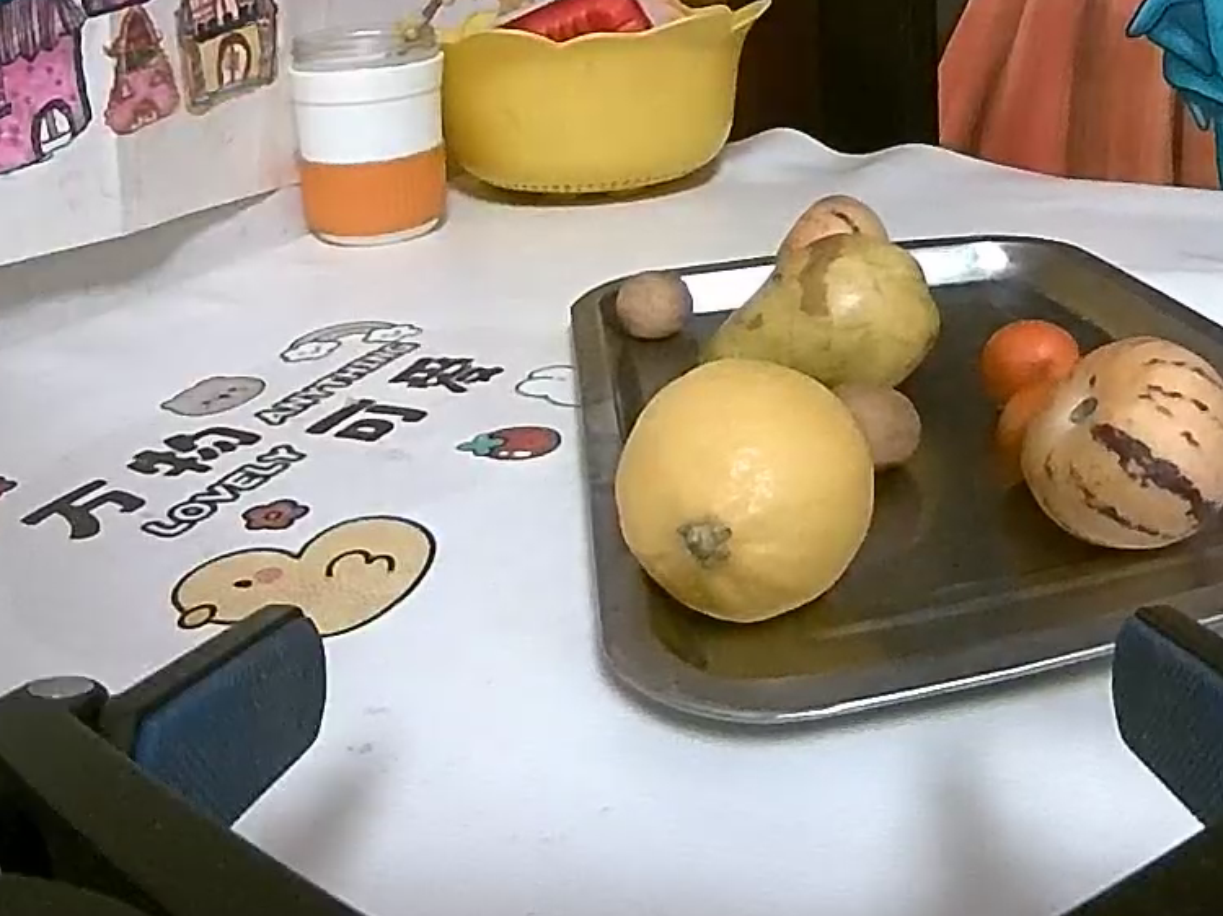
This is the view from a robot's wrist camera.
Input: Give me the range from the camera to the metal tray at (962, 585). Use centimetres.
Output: 26.8 centimetres.
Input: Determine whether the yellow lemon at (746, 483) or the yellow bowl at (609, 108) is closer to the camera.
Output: The yellow lemon.
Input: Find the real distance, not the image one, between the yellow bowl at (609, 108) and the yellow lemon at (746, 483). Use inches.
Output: 17.2 inches.
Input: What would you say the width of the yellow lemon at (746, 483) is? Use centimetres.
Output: 5.3 centimetres.
